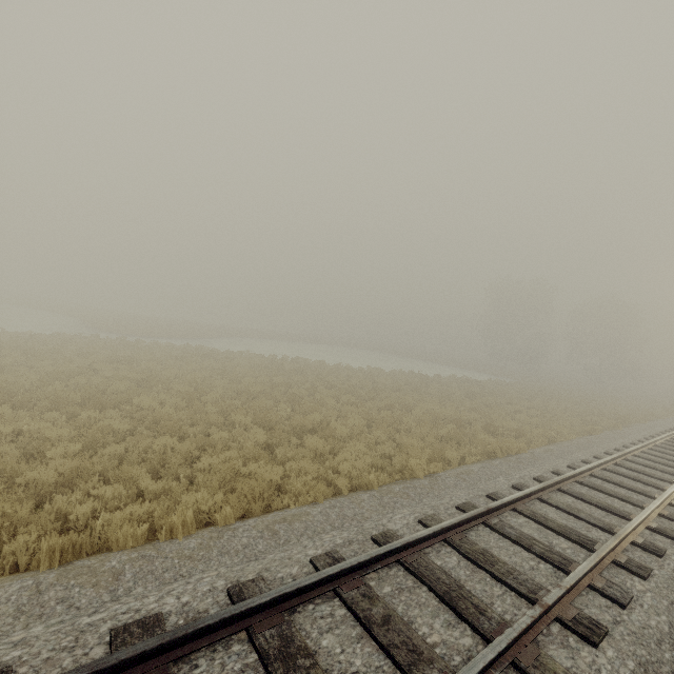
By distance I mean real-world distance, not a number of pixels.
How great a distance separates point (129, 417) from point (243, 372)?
26.0ft

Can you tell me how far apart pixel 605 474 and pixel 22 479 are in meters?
13.4

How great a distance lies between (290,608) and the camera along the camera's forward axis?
11.7ft

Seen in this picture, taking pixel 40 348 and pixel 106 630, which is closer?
pixel 106 630

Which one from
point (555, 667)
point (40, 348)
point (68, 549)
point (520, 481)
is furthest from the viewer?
point (40, 348)

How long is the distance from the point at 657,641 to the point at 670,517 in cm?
451

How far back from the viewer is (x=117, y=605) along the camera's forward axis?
11.4 feet

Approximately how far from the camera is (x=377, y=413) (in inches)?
572

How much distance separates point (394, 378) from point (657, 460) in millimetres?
14334

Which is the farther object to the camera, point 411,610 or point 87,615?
point 411,610

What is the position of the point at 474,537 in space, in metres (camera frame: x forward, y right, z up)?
(5.47, 2.23, -3.26)

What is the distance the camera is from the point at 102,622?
3.20 metres

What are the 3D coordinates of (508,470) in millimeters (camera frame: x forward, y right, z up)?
(9078, 4610, -3589)

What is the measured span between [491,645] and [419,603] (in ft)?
2.87

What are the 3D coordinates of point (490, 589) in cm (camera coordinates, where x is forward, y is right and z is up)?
(436, 198, -326)

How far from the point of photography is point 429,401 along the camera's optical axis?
685 inches

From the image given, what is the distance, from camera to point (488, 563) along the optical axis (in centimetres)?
477

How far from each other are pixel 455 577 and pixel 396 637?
145cm

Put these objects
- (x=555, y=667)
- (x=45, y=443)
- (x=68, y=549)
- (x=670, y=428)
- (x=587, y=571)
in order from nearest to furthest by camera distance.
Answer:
(x=555, y=667)
(x=68, y=549)
(x=587, y=571)
(x=45, y=443)
(x=670, y=428)

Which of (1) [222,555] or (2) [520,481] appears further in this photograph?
(2) [520,481]

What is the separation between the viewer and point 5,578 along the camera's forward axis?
3877 millimetres

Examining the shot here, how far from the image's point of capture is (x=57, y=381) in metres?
11.6
